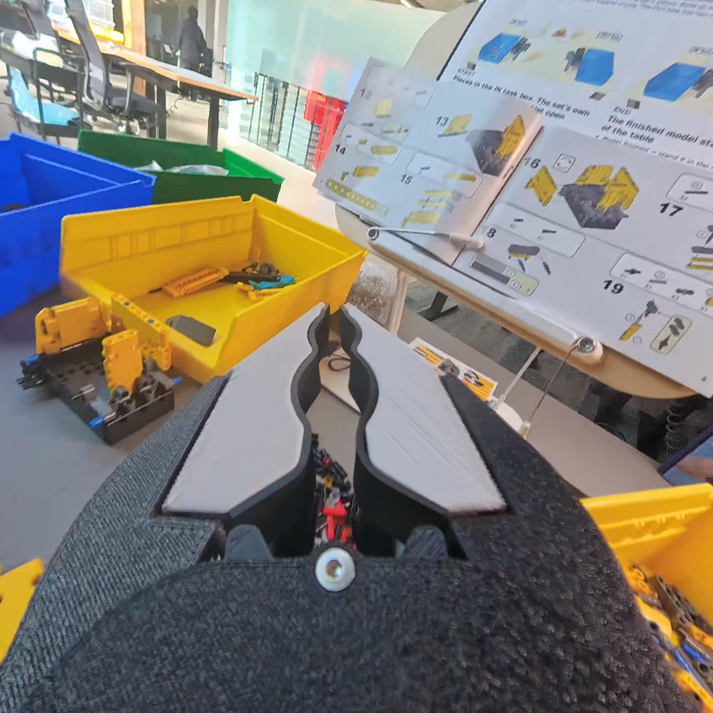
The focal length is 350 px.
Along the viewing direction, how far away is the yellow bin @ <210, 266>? 19.9 inches
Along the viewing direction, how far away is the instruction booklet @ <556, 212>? 10.7 inches
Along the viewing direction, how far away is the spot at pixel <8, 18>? 124.1 inches
